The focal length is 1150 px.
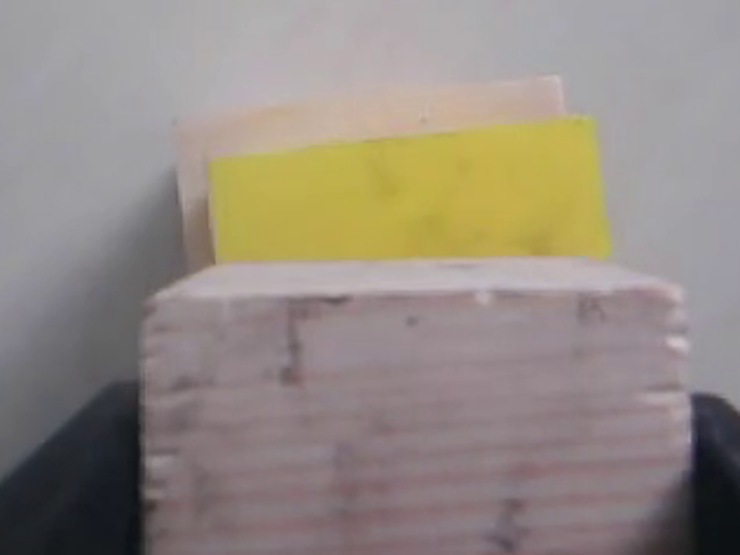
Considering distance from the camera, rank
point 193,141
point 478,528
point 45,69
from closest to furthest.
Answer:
point 478,528, point 193,141, point 45,69

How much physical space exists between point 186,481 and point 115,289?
0.702ft

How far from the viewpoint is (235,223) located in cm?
17.2

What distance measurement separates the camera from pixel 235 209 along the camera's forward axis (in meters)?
0.172

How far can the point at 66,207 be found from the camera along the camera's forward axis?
30.7cm

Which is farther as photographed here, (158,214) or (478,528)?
(158,214)

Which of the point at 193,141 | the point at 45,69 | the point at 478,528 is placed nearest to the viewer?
the point at 478,528

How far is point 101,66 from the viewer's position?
304 mm

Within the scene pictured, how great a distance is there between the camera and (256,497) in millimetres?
102

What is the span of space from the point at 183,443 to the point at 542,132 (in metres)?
0.091

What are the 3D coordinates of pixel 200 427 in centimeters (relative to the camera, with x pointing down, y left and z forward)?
(1.3, 1.5, 10.2)

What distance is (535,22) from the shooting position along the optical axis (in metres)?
0.311

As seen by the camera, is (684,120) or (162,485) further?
(684,120)

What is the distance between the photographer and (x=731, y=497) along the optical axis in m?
0.098

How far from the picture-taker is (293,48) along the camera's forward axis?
0.307 meters

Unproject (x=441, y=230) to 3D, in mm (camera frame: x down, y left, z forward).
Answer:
(-7, -11, 174)

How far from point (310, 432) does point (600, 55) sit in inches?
9.19

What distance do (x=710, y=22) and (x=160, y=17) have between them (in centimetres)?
15.1

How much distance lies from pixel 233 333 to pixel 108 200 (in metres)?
0.215

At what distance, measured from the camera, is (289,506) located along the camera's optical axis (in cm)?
10.2

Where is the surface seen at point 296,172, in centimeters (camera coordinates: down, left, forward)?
(-1.6, 1.1, 17.2)

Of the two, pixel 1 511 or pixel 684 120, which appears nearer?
pixel 1 511

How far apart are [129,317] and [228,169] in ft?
0.485
